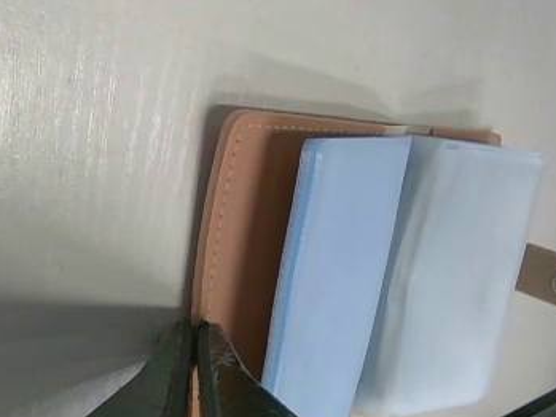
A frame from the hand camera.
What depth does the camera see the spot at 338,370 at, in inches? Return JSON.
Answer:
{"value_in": 6.8}
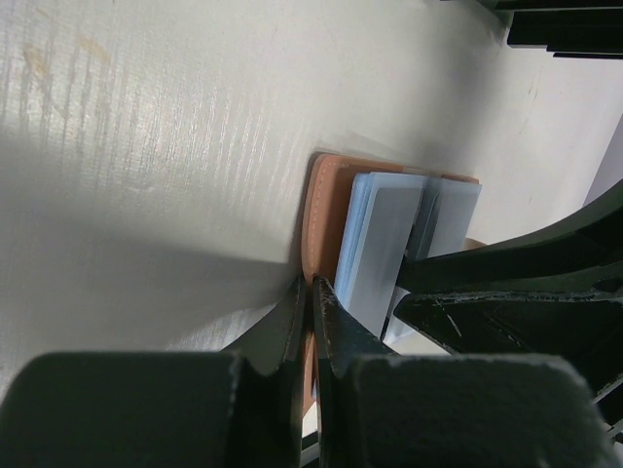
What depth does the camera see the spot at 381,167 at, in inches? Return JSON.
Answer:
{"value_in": 6.1}
